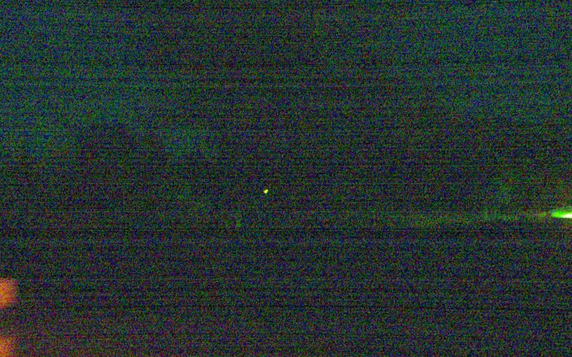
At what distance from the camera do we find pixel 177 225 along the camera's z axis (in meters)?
13.9

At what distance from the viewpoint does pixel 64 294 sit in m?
11.5

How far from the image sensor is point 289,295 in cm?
1498

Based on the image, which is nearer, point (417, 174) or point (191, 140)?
point (417, 174)

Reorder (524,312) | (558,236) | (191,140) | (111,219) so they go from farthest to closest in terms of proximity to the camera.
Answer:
(558,236) → (191,140) → (111,219) → (524,312)

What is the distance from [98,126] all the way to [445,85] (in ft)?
153

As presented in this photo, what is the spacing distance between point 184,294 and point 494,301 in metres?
7.13

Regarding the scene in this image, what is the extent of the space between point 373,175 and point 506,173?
67.2m

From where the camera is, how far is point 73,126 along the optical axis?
12.9 metres

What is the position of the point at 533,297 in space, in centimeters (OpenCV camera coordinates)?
(606, 287, 1431)

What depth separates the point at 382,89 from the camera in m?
12.8

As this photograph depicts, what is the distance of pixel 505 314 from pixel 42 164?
9.92 meters

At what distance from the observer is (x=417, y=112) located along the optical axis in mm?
12791

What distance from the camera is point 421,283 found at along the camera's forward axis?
1913 cm

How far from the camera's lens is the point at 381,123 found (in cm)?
1259

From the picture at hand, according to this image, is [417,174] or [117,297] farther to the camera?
[417,174]

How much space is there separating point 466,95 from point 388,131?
6.77ft

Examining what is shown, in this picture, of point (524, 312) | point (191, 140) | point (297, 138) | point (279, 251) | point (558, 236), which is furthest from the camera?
point (279, 251)

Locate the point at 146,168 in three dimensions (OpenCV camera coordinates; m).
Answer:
(-3.24, -0.23, 12.91)

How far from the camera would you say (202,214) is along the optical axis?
1504cm

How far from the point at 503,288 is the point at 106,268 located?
35.4 ft

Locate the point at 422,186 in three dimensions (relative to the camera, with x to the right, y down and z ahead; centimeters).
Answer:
(313, 19, 1338)

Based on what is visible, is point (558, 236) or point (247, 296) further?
point (558, 236)
